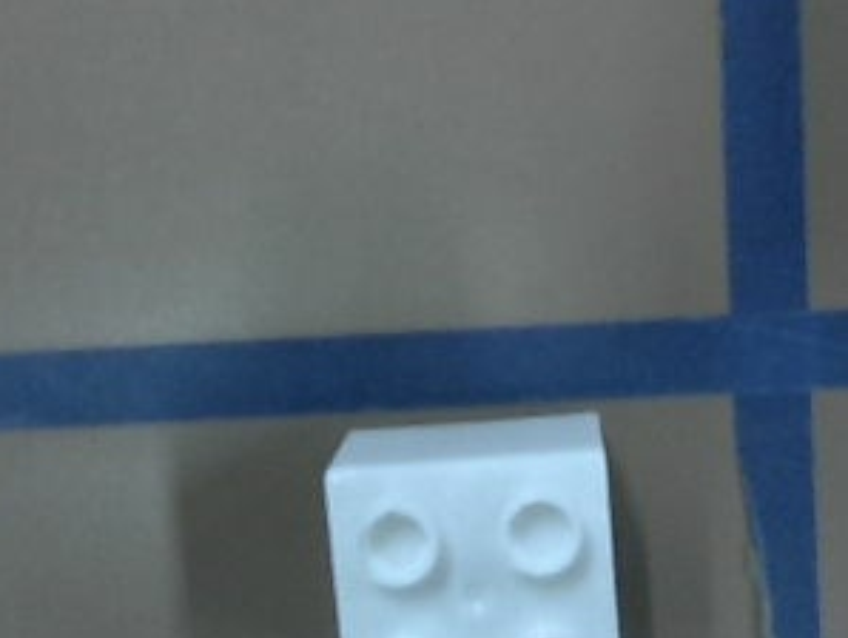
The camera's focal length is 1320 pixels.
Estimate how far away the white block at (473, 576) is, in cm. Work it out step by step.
Actual size ≈ 3.2 cm
Edges: (335, 587), (613, 566)
Size in the image = √((613 − 335)² + (587 − 566)²) = 279 px
Depth = focal length × actual size ÷ size in the image = 1320 × 3.2 ÷ 279 = 15.1 cm
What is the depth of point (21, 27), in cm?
16.5
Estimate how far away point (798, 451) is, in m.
0.171
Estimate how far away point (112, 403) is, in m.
0.170
